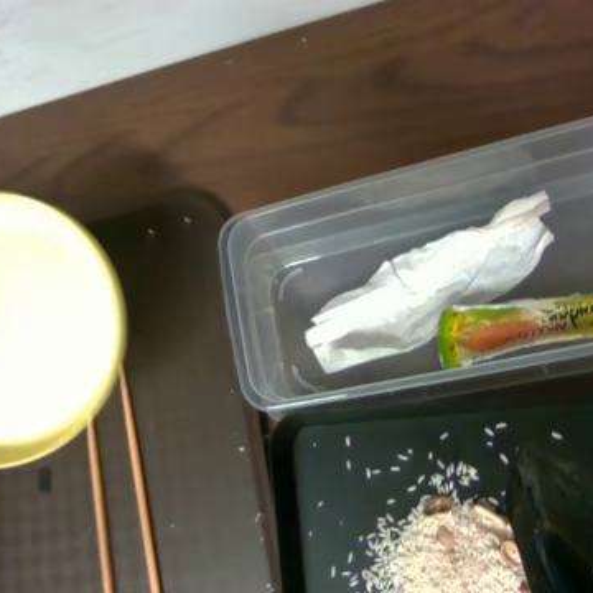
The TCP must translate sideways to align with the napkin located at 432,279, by 14.2 cm to the right.
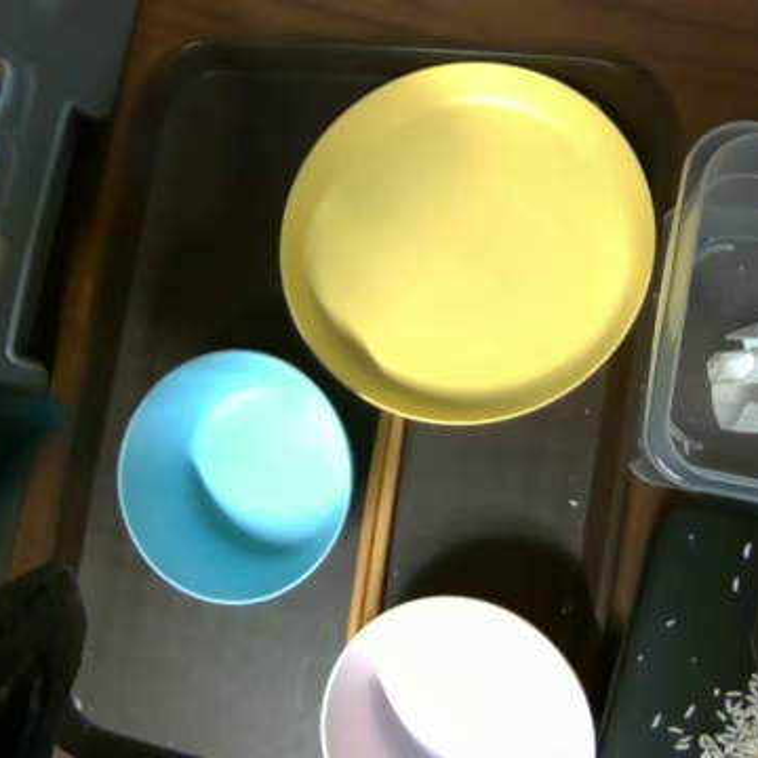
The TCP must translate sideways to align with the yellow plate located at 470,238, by 2.9 cm to the right.
